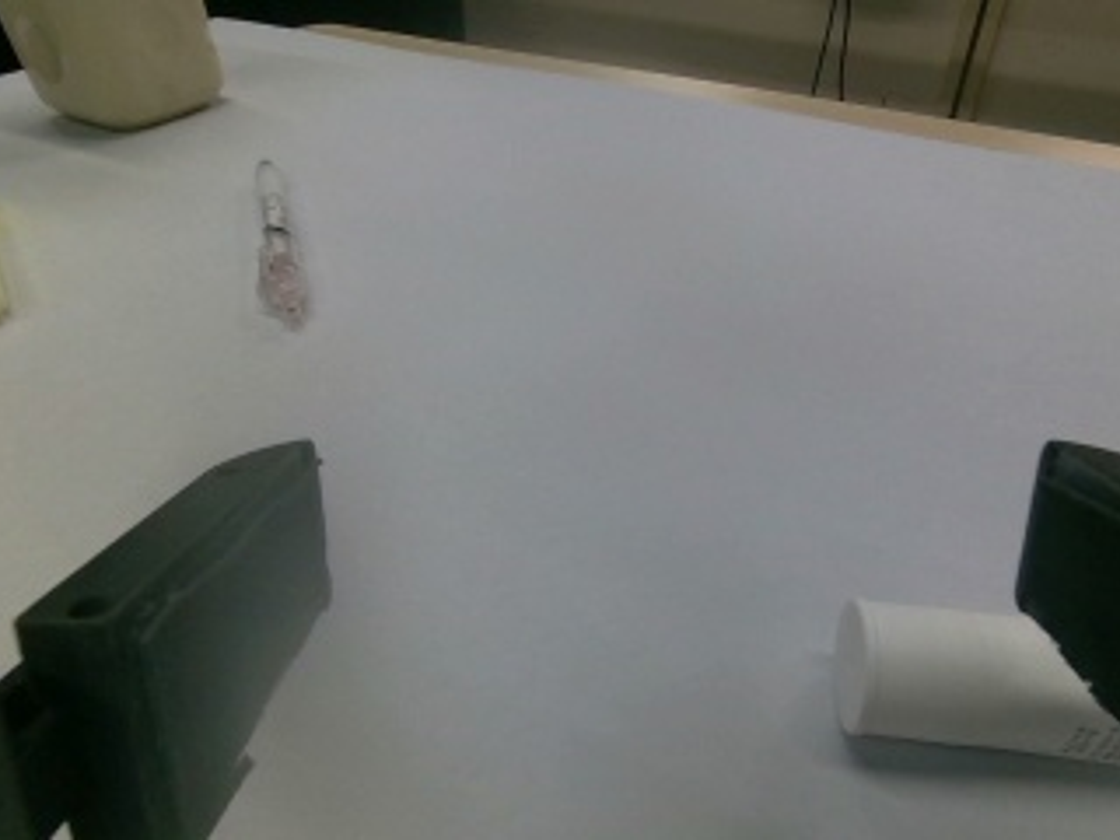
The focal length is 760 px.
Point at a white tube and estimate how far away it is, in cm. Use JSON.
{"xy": [960, 677], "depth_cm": 13.4}
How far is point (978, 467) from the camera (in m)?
0.20
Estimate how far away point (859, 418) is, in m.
0.22
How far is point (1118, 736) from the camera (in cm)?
13.2
